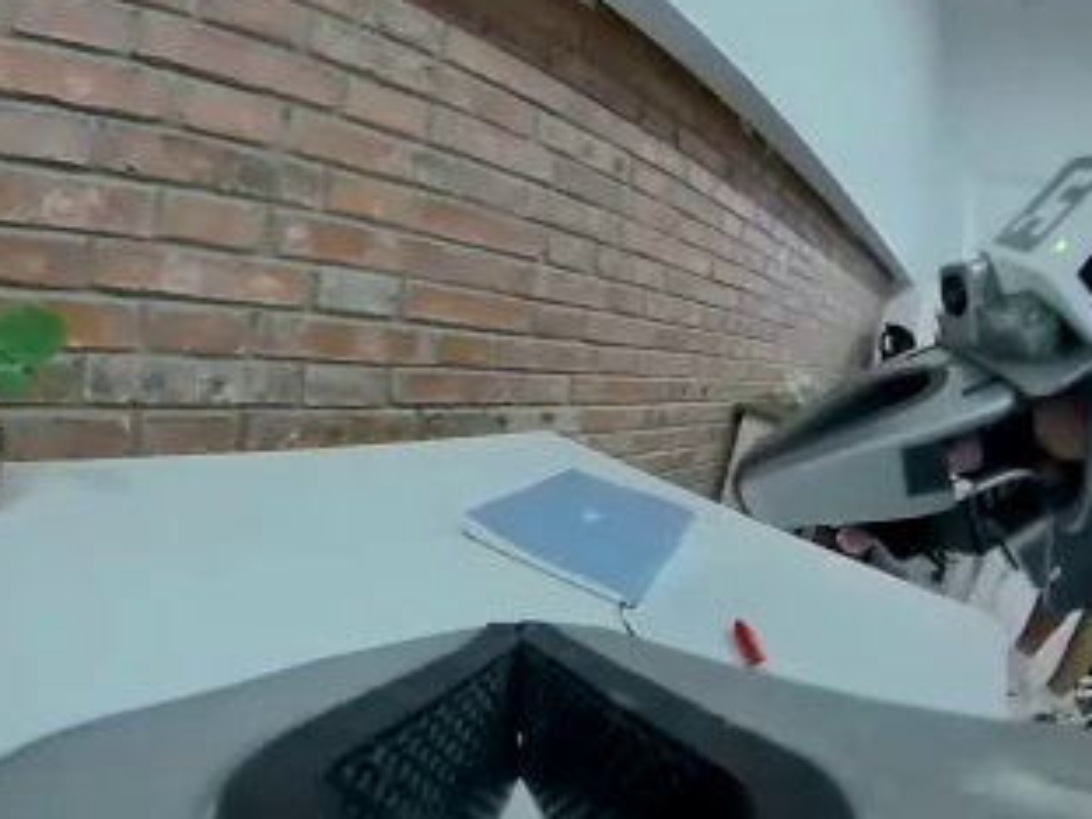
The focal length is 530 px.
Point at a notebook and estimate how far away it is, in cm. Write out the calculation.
Pixel: (579, 530)
Edge pixels: (518, 491), (666, 563)
Span in the image = sqrt((666 - 518)^2 + (563 - 491)^2) = 165 px
Real span: about 14.9 cm
Distance from the camera = focal length * real span / span in the image = 530 * 14.9 / 165 = 47.9 cm
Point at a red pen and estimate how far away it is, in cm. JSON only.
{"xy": [750, 645], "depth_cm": 31.2}
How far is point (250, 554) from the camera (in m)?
0.32
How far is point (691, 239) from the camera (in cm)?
113.4
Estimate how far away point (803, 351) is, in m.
1.80
